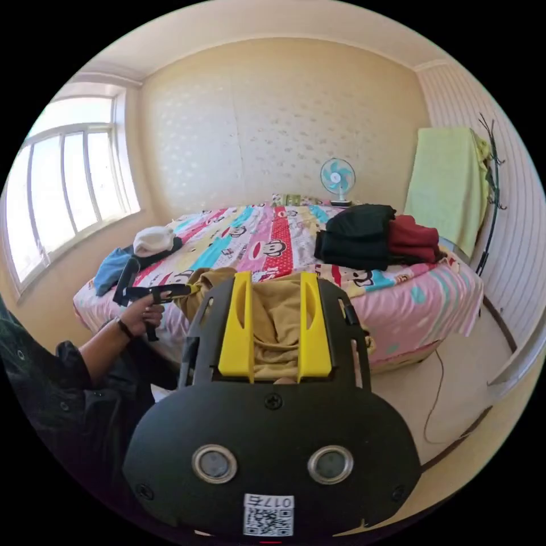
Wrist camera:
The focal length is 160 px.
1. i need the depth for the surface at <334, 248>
It's about 556 mm away.
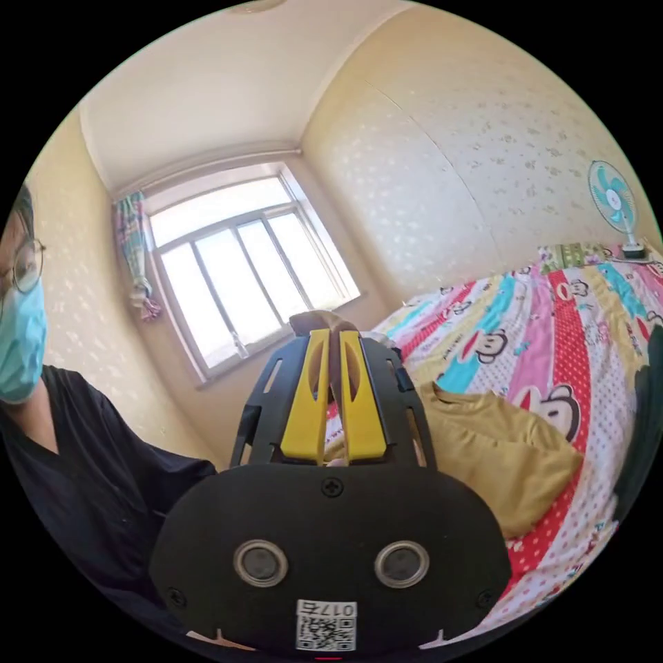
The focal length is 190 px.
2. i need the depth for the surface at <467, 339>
It's about 696 mm away.
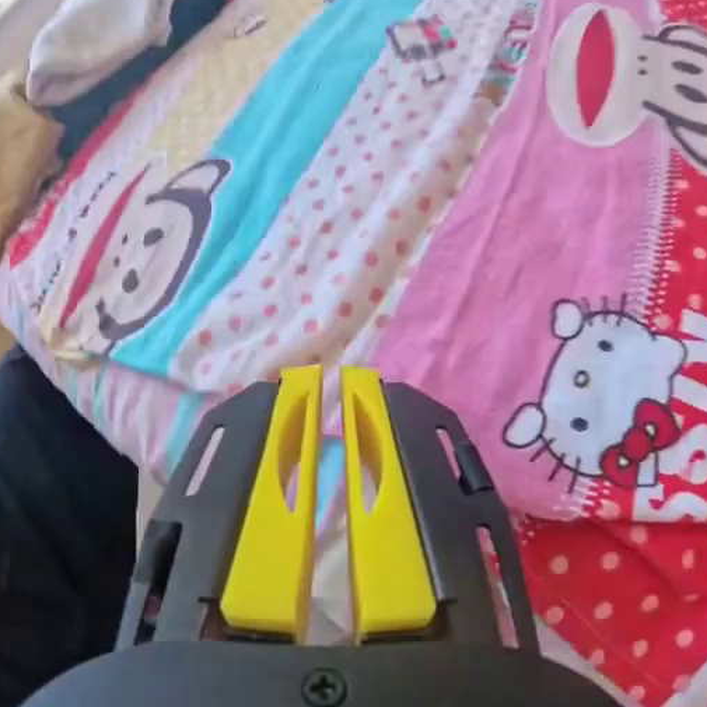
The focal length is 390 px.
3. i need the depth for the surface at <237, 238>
It's about 261 mm away.
